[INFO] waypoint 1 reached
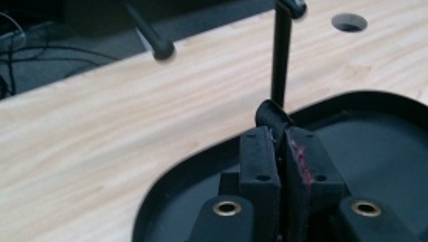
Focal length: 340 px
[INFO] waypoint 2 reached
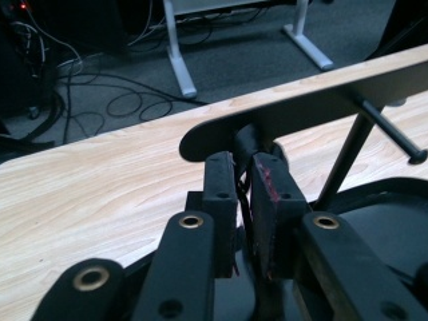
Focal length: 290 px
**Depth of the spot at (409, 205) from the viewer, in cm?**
About 30.5 cm

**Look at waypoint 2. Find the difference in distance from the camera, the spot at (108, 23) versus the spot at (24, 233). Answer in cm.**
About 102.6 cm

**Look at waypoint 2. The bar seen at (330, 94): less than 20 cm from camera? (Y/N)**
Y

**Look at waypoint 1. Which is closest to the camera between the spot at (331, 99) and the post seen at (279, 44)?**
The post seen at (279, 44)

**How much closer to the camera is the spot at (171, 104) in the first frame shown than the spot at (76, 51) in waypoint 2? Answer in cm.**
123.9 cm

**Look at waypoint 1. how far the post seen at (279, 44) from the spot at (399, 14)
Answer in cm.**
About 33.8 cm

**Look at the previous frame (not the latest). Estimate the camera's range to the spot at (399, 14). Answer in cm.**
About 46.4 cm

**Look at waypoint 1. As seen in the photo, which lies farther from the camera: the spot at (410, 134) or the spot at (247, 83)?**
The spot at (247, 83)

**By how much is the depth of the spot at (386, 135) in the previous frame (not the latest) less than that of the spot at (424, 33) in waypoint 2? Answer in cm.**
85.6 cm

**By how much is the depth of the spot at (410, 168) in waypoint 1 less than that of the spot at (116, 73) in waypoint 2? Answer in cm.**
127.3 cm

